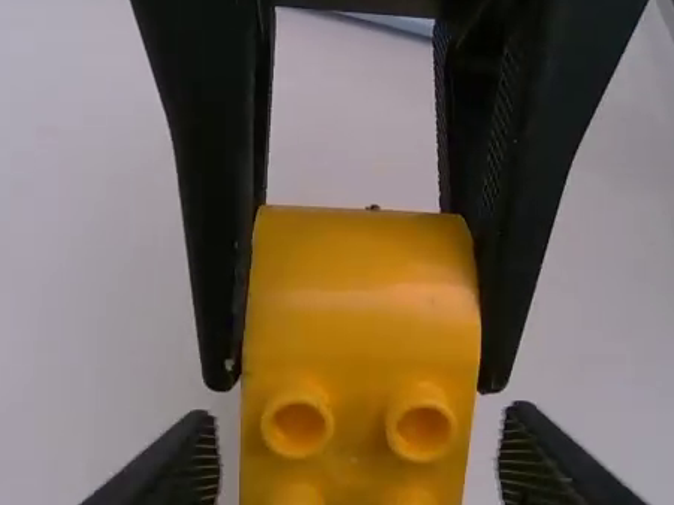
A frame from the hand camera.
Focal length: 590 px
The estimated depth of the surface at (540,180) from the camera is 7.4 centimetres.
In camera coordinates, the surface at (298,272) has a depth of 7.9 centimetres.
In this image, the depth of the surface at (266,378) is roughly 7.7 centimetres.
